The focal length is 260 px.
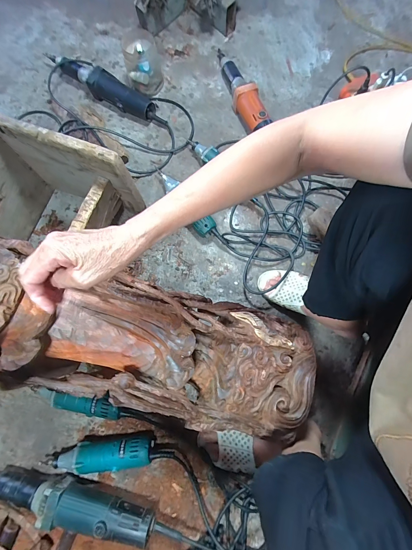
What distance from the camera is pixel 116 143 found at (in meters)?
0.724

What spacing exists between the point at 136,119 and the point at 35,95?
0.347 meters

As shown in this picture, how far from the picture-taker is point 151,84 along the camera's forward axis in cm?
76.4

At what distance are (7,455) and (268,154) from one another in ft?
2.530

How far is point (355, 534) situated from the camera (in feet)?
0.570

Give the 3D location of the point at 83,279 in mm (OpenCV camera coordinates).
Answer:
(-125, 4, 264)

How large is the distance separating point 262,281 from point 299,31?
0.827 meters

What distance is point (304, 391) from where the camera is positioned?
0.409m

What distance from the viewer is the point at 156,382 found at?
0.391 metres

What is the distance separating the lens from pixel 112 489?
533mm

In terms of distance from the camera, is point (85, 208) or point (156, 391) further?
point (85, 208)

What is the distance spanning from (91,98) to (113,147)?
0.221m

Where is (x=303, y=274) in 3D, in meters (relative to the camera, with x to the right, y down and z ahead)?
(0.229, 0.000, 0.609)

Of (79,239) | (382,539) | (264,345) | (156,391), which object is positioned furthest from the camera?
(264,345)

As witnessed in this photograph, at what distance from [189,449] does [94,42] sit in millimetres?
1207

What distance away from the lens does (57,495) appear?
477 millimetres

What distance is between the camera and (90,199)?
1.674 ft

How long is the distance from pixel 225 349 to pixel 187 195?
0.248m

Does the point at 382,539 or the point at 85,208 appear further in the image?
the point at 85,208

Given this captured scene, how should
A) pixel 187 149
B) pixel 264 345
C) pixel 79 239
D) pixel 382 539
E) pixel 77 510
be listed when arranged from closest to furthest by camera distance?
pixel 382 539 < pixel 79 239 < pixel 264 345 < pixel 77 510 < pixel 187 149

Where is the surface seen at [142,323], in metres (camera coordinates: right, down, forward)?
(-0.097, 0.074, 0.398)

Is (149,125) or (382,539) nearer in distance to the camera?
(382,539)

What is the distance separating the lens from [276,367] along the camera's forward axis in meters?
0.405
